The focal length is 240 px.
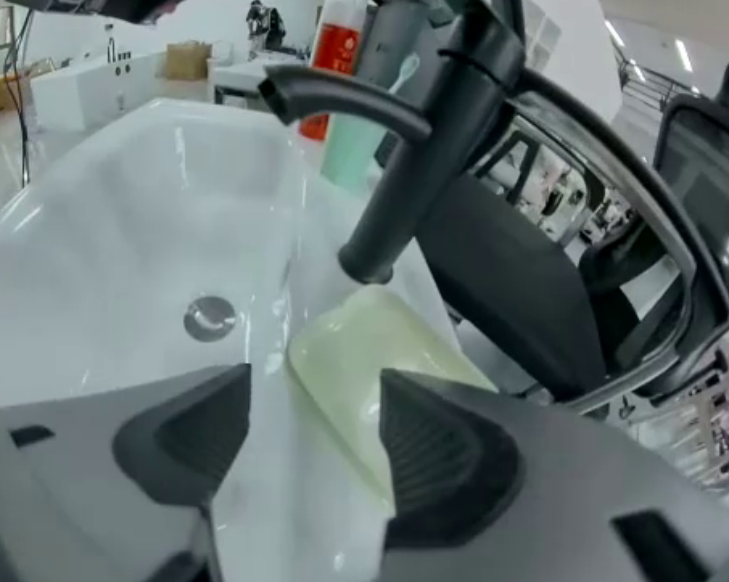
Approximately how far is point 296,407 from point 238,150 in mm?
301

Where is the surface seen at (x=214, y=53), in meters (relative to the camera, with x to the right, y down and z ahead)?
(-2.429, -4.054, 2.413)

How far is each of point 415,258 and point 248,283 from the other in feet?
0.499

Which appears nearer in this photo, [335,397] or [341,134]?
[335,397]

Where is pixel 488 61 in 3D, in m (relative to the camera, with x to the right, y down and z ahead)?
(0.064, -0.101, 0.080)

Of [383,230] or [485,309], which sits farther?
[485,309]

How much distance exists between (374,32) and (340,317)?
146.6cm

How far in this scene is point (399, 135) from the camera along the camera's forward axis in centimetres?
11.1

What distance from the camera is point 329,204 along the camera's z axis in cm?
23.9

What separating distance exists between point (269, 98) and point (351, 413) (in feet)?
0.540

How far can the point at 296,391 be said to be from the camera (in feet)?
0.436

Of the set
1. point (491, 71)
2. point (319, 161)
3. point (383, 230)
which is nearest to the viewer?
point (491, 71)

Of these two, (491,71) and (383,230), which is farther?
(383,230)

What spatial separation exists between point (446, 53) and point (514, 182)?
1091mm

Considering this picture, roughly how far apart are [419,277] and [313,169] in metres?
0.189

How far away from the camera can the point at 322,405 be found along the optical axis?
0.130 m

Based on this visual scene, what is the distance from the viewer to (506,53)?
7.7 centimetres

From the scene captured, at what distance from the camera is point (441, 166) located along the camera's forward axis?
4.82 inches

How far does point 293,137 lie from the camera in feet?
1.041

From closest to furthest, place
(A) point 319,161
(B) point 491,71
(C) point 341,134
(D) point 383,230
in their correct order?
1. (B) point 491,71
2. (D) point 383,230
3. (C) point 341,134
4. (A) point 319,161

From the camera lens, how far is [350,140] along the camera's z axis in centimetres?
23.1

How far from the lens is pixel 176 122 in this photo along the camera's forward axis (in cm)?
23.2

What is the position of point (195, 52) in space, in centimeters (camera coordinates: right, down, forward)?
(-244.3, -360.3, 199.4)
